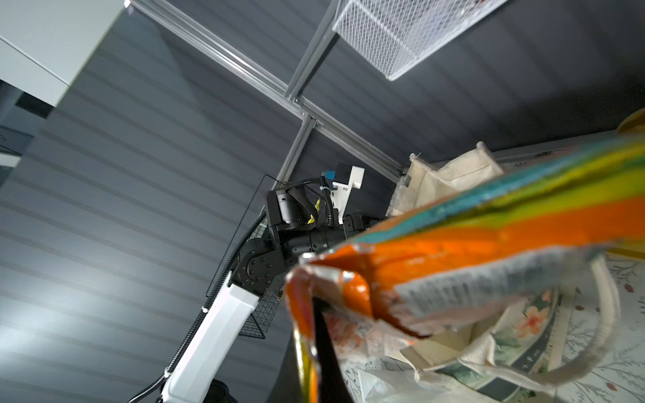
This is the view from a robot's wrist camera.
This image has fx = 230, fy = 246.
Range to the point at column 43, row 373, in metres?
0.532 m from the camera.
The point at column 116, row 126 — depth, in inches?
Around 23.1 in.
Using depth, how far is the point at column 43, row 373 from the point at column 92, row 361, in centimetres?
Close to 9.2 cm.
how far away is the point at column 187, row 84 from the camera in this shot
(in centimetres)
It's roughly 64.0 cm from the lens.
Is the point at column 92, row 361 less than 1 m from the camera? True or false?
True.
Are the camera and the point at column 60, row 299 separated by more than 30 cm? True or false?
True.
